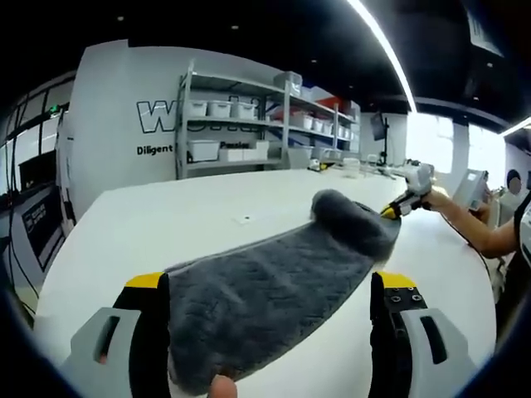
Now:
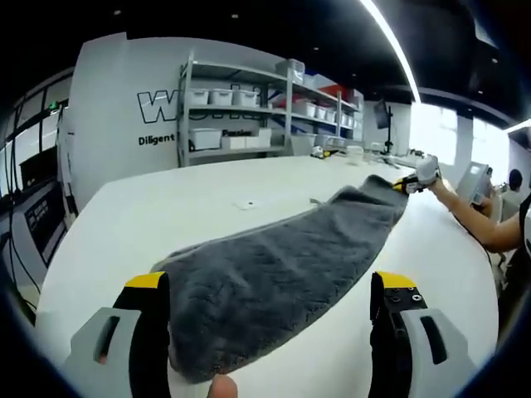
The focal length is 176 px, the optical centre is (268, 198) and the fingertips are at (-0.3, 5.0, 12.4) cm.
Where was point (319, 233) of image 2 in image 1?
[312, 249]
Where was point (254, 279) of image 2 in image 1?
[248, 295]
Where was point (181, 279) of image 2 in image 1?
[177, 295]
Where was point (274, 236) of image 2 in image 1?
[267, 252]
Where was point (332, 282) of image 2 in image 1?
[325, 297]
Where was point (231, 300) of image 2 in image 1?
[227, 316]
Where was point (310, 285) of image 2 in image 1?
[304, 301]
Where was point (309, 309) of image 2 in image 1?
[304, 324]
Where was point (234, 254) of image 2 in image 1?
[227, 270]
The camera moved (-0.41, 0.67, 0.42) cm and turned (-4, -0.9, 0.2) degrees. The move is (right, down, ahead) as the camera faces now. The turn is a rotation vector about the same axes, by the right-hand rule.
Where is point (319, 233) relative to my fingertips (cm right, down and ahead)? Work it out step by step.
Same point in image 1: (312, 249)
Lens distortion: small
With the camera's turn undone = (312, 249) rotated by (4, 0.9, -0.2) degrees = (314, 236)
Shift in x = 314 - 319 = -5 px, too small to triangulate
Depth ~ 27.4 cm
Right of the camera ~ 8.3 cm
Down from the camera ~ 5.6 cm
From the fingertips = (right, down, depth) - fingertips = (8.3, 5.6, 27.4) - (-0.3, 5.0, 12.4) = (8.6, 0.6, 15.0) cm
Would closing now pinch that exact spot? no
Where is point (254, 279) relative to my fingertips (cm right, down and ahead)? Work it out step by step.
Same point in image 1: (248, 295)
Lens distortion: too large to triangulate
Depth ~ 17.6 cm
Right of the camera ~ -1.6 cm
Down from the camera ~ 8.8 cm
From the fingertips = (right, down, depth) - fingertips = (-1.6, 8.8, 17.6) - (-0.3, 5.0, 12.4) = (-1.3, 3.8, 5.2) cm
Would closing now pinch that exact spot? no
